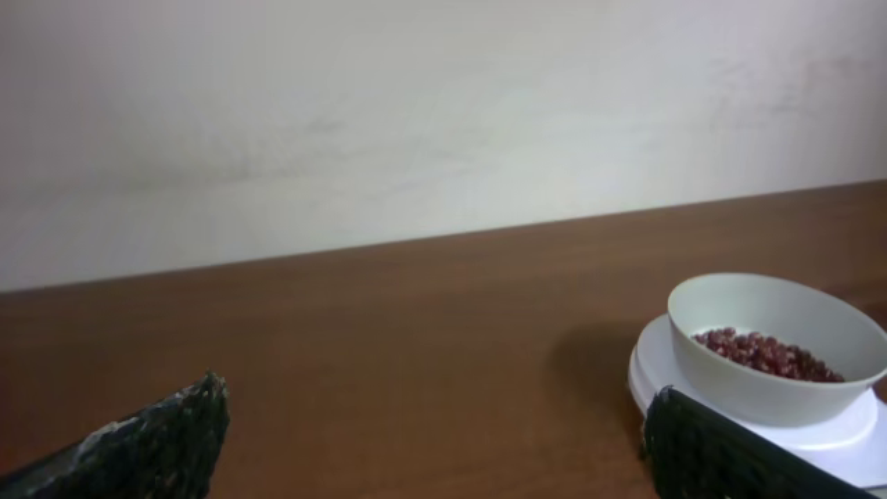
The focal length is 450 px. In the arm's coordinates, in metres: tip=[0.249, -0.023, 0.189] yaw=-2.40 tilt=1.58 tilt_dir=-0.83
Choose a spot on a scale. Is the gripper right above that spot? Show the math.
Scale: at (841, 444)
Going straight down, the gripper lands: below the picture
Gap right in the picture ≈ 0.225 m
Gap up in the picture ≈ 0.121 m
Picture right, in the arm's axes = (cos(yaw), sin(yaw)) = (cos(-2.40), sin(-2.40)) = (-0.737, -0.675)
Picture up, in the arm's axes = (-sin(yaw), cos(yaw)) = (0.675, -0.737)
Move = gap right * picture right + gap up * picture up = 0.225 * (-0.737, -0.675) + 0.121 * (0.675, -0.737) = (-0.084, -0.241) m
Target = tip + move = (0.249, -0.023) + (-0.084, -0.241) = (0.165, -0.264) m
Length of the move = sqrt((-0.084)^2 + (-0.241)^2) = 0.255 m
Lined up (within 0.02 m)? 0.255 >= 0.02, so no
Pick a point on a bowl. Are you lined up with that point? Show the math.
Bowl: at (750, 302)
Going straight down, the gripper lands: below the picture
Gap right in the picture ≈ 0.223 m
Gap up in the picture ≈ 0.220 m
Picture right, in the arm's axes = (cos(yaw), sin(yaw)) = (cos(-2.40), sin(-2.40)) = (-0.737, -0.675)
Picture up, in the arm's axes = (-sin(yaw), cos(yaw)) = (0.675, -0.737)
Move = gap right * picture right + gap up * picture up = 0.223 * (-0.737, -0.675) + 0.220 * (0.675, -0.737) = (-0.016, -0.313) m
Target = tip + move = (0.249, -0.023) + (-0.016, -0.313) = (0.233, -0.336) m
Length of the move = sqrt((-0.016)^2 + (-0.313)^2) = 0.313 m
Lined up (within 0.02 m)? 0.313 >= 0.02, so no
